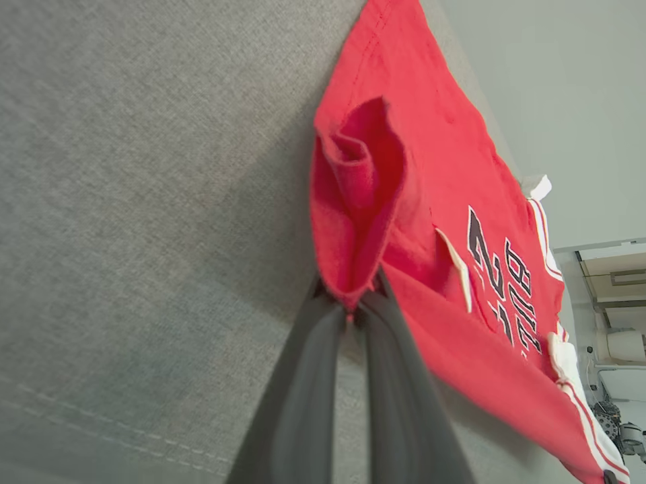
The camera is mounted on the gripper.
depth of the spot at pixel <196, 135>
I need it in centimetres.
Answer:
roughly 11.9 cm
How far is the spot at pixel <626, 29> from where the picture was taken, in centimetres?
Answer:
roughly 50.9 cm
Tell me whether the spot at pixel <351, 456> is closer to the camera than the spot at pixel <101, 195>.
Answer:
no
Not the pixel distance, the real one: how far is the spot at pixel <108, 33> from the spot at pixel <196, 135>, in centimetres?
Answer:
roughly 4.0 cm
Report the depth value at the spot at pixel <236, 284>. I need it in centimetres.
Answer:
roughly 12.9 cm
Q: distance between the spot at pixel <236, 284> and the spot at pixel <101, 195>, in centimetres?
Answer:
roughly 5.4 cm
